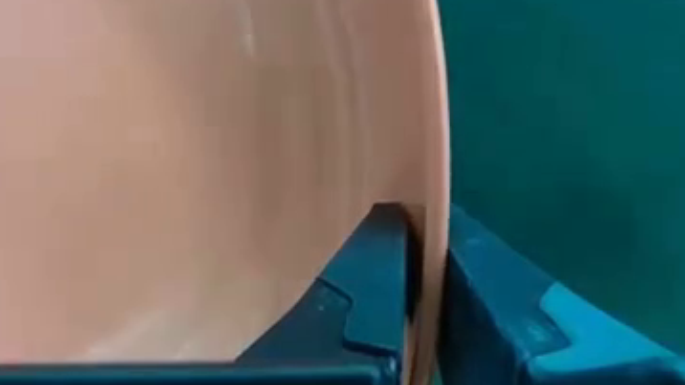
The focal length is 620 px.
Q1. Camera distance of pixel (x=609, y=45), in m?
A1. Somewhere near 0.148 metres.

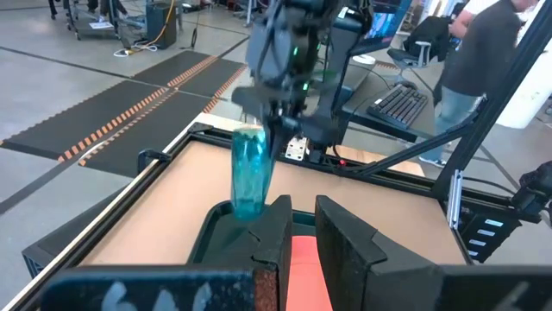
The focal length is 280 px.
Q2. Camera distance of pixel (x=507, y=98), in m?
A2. Somewhere near 0.677 metres.

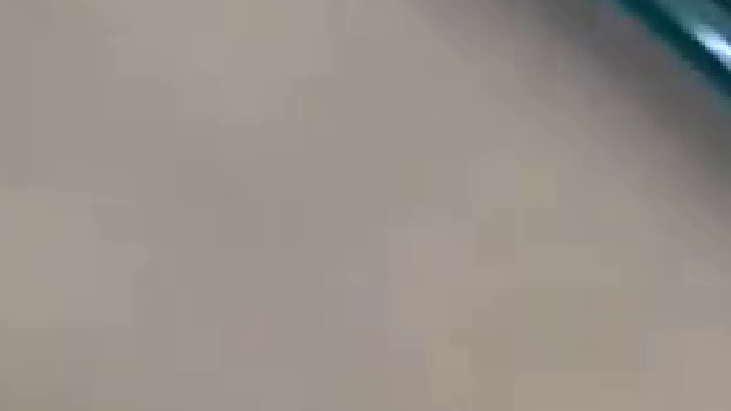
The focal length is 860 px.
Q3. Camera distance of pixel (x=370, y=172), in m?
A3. Somewhere near 0.175 metres.

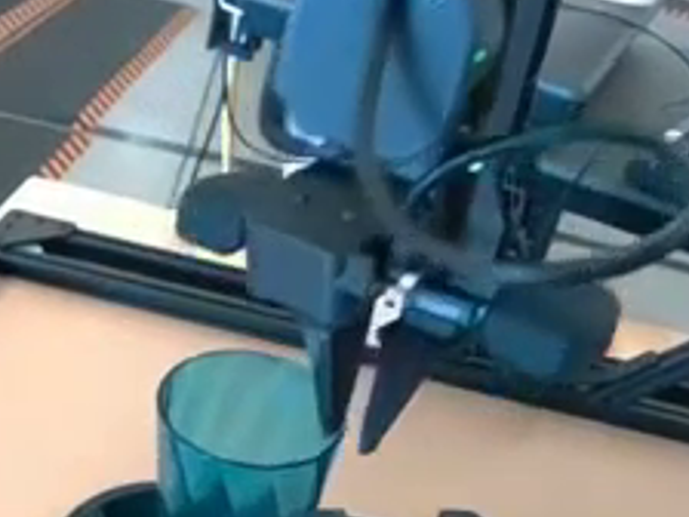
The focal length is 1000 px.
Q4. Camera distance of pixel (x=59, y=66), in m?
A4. Somewhere near 4.190 metres.

